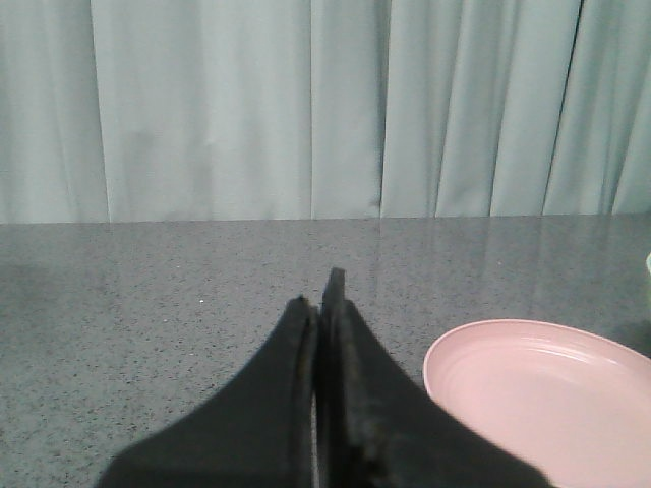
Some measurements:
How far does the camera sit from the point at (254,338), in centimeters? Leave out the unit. 47.7
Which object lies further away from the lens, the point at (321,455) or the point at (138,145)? point at (138,145)
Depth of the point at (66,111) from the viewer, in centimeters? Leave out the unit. 72.9
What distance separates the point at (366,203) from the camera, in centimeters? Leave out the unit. 82.6
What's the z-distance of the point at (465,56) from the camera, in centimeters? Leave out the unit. 75.7
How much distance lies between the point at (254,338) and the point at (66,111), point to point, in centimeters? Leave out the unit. 48.2
